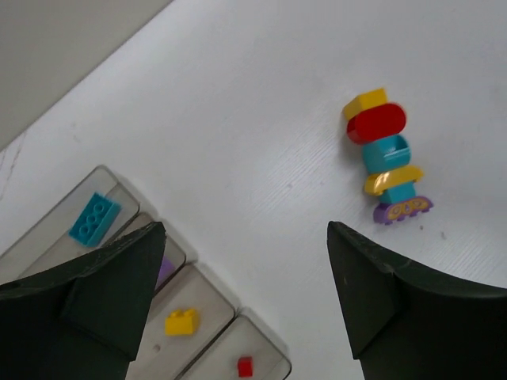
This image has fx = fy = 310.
**Question:** To drag a selection box from the center of the tiny red cube seen at (245, 366) to the center of the yellow brick seen at (375, 98) in top-origin pixel coordinates, would the y displacement be negative or positive?
**Answer:** Negative.

**Question:** To blur out the yellow brick seen at (375, 98) for privacy, which half of the image can stay sharp, right or left?
**Answer:** Left.

**Question:** To push the tiny red cube seen at (245, 366) away from the purple lego seen at (386, 213), should I put my hand on the left or right side of the tiny red cube seen at (245, 366), as seen from the camera?
**Answer:** Right.

**Question:** Suppose a bug flipped the camera feed horizontally. Would the tiny red cube seen at (245, 366) then show up to the right or left of the yellow brick seen at (375, 98)?
**Answer:** Right.

**Question:** If the robot shifts sideways to the camera's right, does it go toward or away from the purple lego seen at (386, 213)?
**Answer:** Toward.

